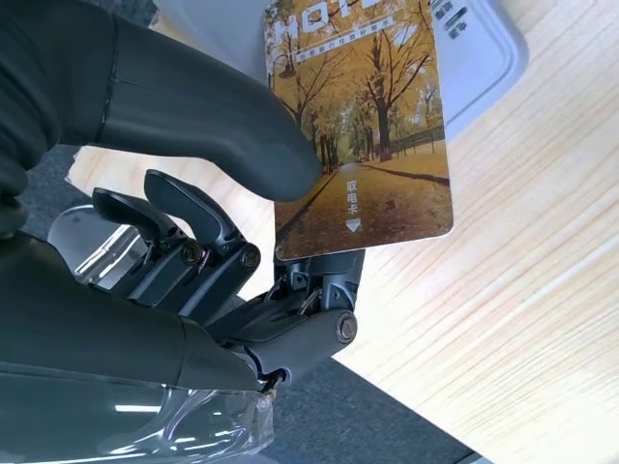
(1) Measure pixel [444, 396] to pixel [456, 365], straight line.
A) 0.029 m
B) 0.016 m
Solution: A
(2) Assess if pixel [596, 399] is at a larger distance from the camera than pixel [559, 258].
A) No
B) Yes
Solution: B
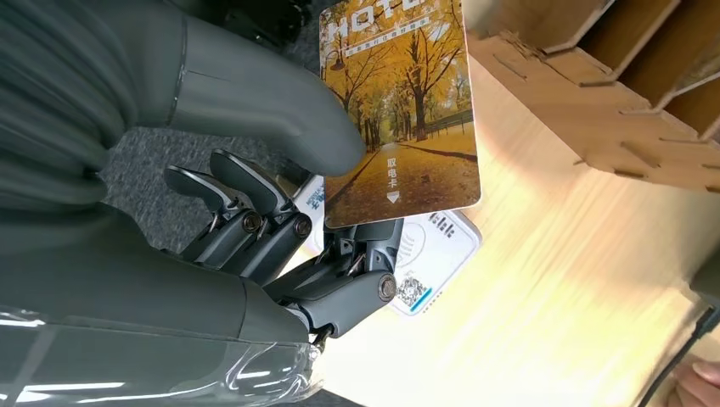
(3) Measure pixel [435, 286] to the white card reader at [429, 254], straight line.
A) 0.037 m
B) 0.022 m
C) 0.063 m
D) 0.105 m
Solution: B
